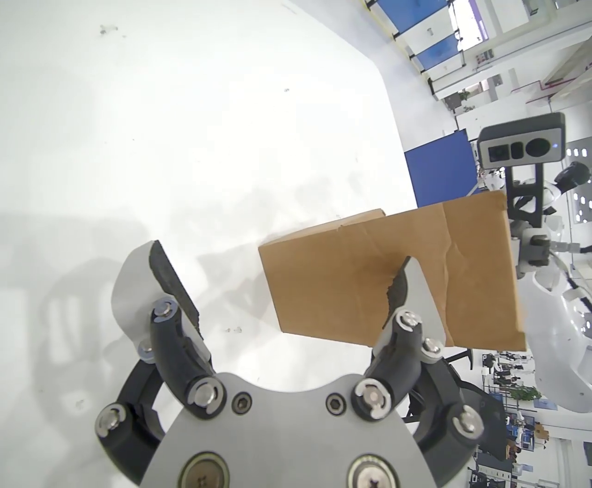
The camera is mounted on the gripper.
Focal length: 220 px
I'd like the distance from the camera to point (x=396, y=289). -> approximately 10.7 centimeters
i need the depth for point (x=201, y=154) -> approximately 16.8 centimeters
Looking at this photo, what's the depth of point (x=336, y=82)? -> approximately 34.5 centimeters
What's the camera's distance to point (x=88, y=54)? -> approximately 11.9 centimeters
